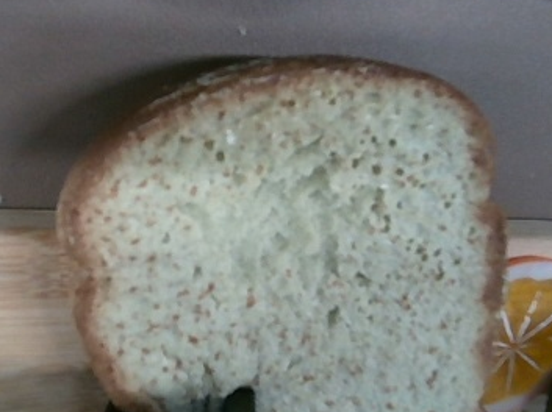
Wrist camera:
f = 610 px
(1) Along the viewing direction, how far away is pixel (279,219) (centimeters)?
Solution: 13.0cm
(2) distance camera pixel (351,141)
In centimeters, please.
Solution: 12.9cm
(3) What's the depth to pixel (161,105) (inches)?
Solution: 4.7in
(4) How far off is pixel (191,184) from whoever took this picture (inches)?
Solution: 4.7in
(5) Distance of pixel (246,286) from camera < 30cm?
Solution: Yes
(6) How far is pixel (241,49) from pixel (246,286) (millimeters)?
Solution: 60mm
